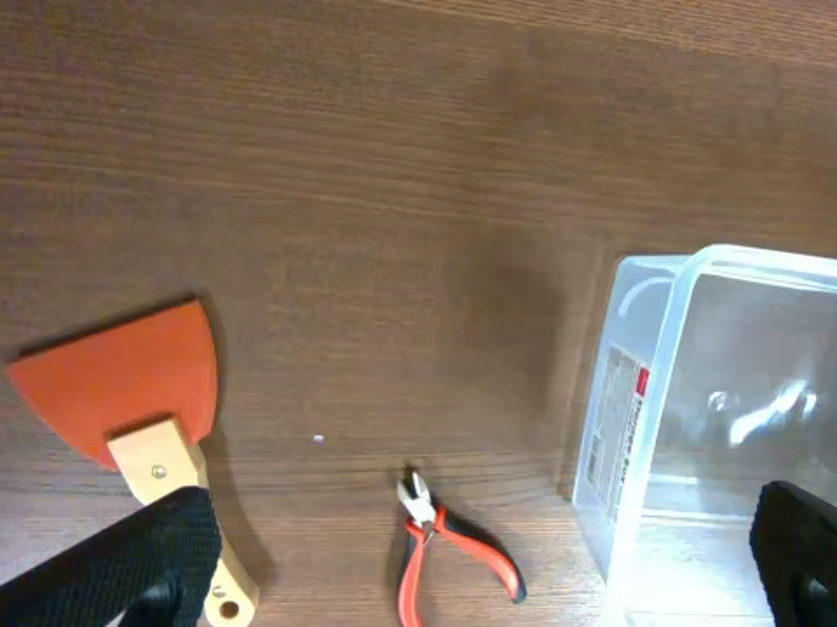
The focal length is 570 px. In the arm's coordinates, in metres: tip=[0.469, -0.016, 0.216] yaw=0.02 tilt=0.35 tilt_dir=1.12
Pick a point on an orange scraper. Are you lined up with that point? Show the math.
Orange scraper: at (117, 389)
Where the gripper would land: (421, 317)
Gap right in the image ≈ -0.158 m
Gap up in the image ≈ -0.034 m
Image right, in the arm's axes = (cos(yaw), sin(yaw)) = (cos(0.02), sin(0.02)) = (1.000, 0.020)
Image up, in the arm's axes = (-sin(yaw), cos(yaw)) = (-0.020, 1.000)
Move = gap right × image right + gap up × image up = -0.158 × (1.000, 0.020) + (-0.034) × (-0.020, 1.000) = (-0.157, -0.037) m
Goal = tip + move = (0.469, -0.016) + (-0.157, -0.037) = (0.312, -0.053) m
Distance to move = √((-0.157)² + (-0.037)²) = 0.161 m
Lined up (within 0.02 m)? 0.161 ≥ 0.02, so no
